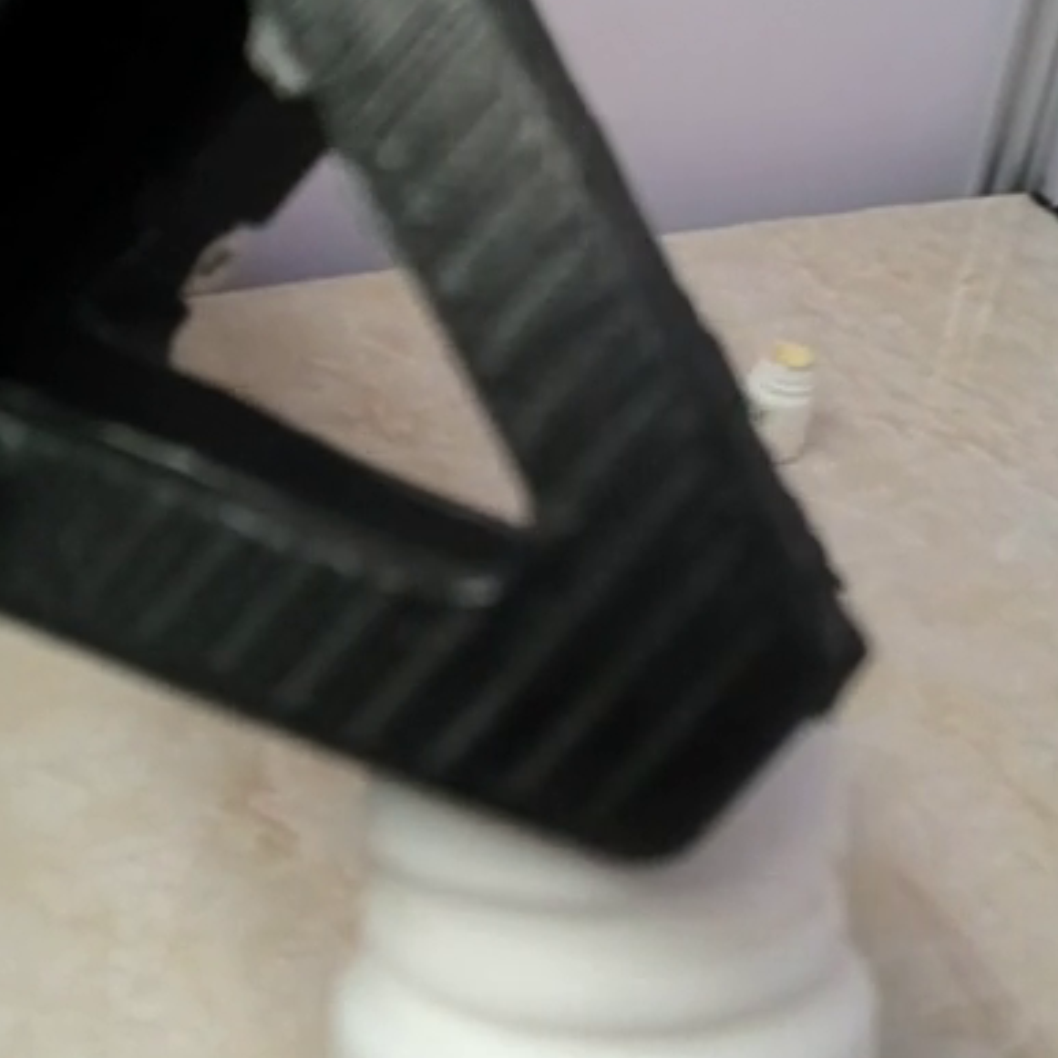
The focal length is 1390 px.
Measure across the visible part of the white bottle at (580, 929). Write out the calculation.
True size ≈ 2.8 cm
Edges: (362, 929), (846, 929)
Size in pixels = 846 - 362 = 484 px
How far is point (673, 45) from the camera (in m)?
0.76
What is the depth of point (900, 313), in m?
0.73
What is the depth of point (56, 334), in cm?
10.7
